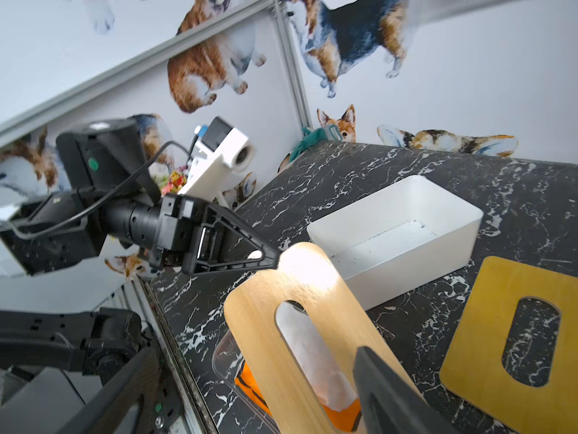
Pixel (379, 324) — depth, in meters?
0.383 m

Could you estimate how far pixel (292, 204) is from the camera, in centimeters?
66.1 cm

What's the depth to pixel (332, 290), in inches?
7.8 in

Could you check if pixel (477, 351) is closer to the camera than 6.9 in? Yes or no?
No

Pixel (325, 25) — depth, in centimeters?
67.0 cm

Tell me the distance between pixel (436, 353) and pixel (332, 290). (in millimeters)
236 mm

